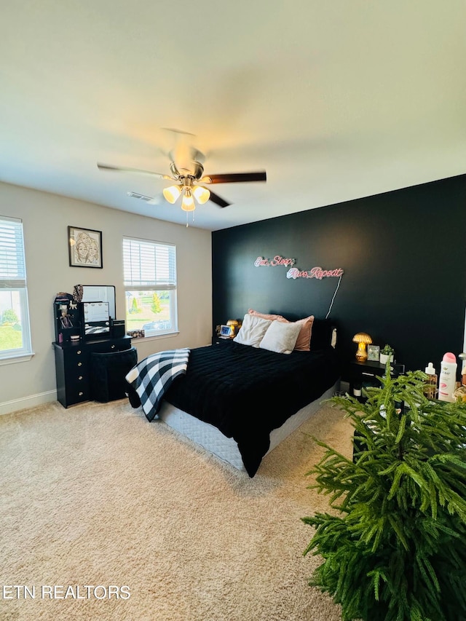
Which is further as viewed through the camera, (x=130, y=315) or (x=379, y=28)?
(x=130, y=315)

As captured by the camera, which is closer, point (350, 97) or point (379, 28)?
point (379, 28)

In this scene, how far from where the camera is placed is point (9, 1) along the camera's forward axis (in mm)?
1071

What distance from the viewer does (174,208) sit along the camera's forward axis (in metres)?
3.68

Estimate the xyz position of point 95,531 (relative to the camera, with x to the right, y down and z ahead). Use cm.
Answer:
(-84, 135, 156)

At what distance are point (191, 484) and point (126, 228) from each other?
11.5ft

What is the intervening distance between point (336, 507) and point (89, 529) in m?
1.59

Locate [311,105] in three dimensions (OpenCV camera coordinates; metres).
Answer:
(0.50, -1.32, 1.65)

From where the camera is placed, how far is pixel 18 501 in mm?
1760

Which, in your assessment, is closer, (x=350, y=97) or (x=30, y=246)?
(x=350, y=97)

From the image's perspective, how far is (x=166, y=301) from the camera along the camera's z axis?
4.62 meters

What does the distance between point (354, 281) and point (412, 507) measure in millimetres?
3169

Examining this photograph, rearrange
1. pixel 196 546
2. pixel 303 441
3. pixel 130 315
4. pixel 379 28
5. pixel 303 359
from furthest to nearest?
1. pixel 130 315
2. pixel 303 359
3. pixel 303 441
4. pixel 196 546
5. pixel 379 28

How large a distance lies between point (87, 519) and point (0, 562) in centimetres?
42

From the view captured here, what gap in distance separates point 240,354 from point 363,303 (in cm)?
179

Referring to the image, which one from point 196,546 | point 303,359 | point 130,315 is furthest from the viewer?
point 130,315

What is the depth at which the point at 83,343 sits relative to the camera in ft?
10.6

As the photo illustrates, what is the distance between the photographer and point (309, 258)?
392 cm

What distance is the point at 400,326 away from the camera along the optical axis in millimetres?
3162

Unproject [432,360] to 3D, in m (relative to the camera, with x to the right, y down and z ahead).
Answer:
(2.31, 0.58, 2.97)

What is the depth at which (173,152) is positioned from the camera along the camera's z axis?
83.2 inches

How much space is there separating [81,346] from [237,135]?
2.89 m

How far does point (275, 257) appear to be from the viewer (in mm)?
4289
